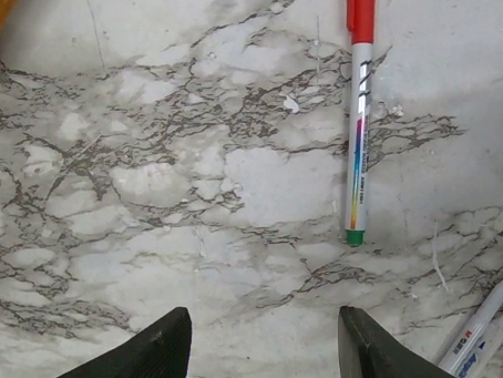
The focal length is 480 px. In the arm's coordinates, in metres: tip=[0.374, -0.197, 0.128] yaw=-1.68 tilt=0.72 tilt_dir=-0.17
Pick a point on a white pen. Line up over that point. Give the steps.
White pen: at (474, 334)
Spot straight below the gripper: (262, 259)
Error right in the image ≈ 0.116 m
Error up in the image ≈ -0.042 m
Image right, in the arm's axes = (cos(yaw), sin(yaw)) = (cos(-1.68), sin(-1.68)) = (-0.109, -0.994)
Image up, in the arm's axes = (-sin(yaw), cos(yaw)) = (0.994, -0.109)
Move = error right × image right + error up × image up = 0.116 × (-0.109, -0.994) + (-0.042) × (0.994, -0.109) = (-0.054, -0.111) m
Goal = tip + move = (0.374, -0.197) + (-0.054, -0.111) = (0.320, -0.308) m
Length of the move = √((-0.054)² + (-0.111)²) = 0.123 m
Lined up before the move (within 0.02 m)? 0.123 ≥ 0.02, so no
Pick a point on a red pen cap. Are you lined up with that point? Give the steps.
Red pen cap: at (360, 24)
Spot straight below the gripper: (262, 259)
Error right in the image ≈ 0.049 m
Error up in the image ≈ 0.117 m
Image right, in the arm's axes = (cos(yaw), sin(yaw)) = (cos(-1.68), sin(-1.68)) = (-0.109, -0.994)
Image up, in the arm's axes = (-sin(yaw), cos(yaw)) = (0.994, -0.109)
Move = error right × image right + error up × image up = 0.049 × (-0.109, -0.994) + 0.117 × (0.994, -0.109) = (0.111, -0.061) m
Goal = tip + move = (0.374, -0.197) + (0.111, -0.061) = (0.485, -0.258) m
Length of the move = √(0.111² + (-0.061)²) = 0.127 m
Lined up (within 0.02 m)? 0.127 ≥ 0.02, so no
